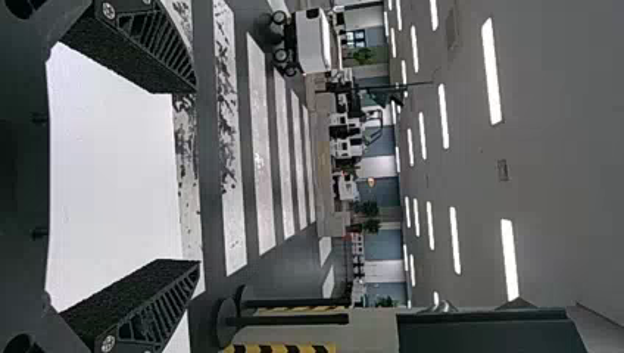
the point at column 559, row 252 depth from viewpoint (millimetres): 2741
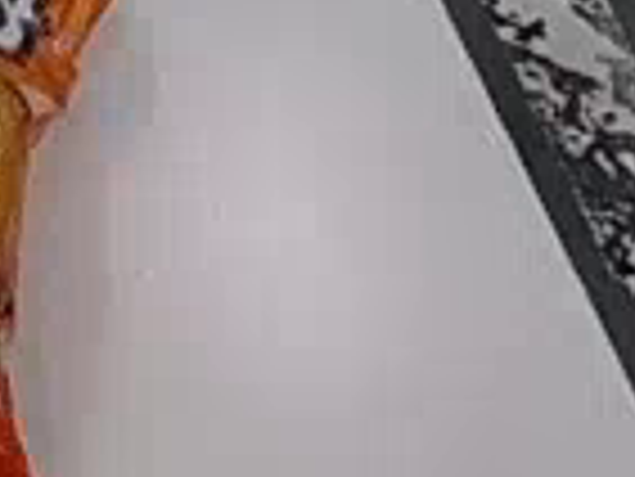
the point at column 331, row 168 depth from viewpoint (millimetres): 386
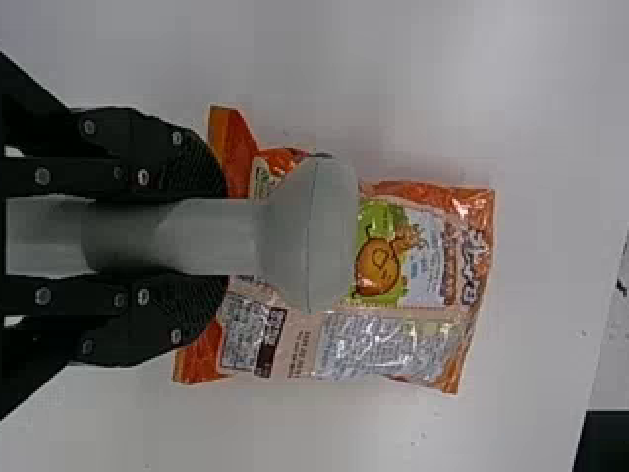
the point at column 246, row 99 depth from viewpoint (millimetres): 294
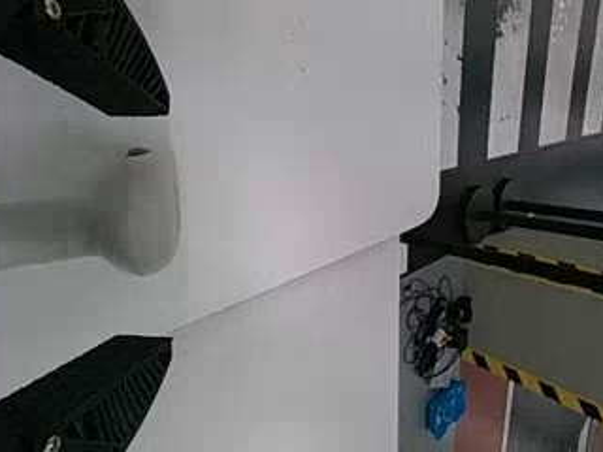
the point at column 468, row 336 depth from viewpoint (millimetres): 2292
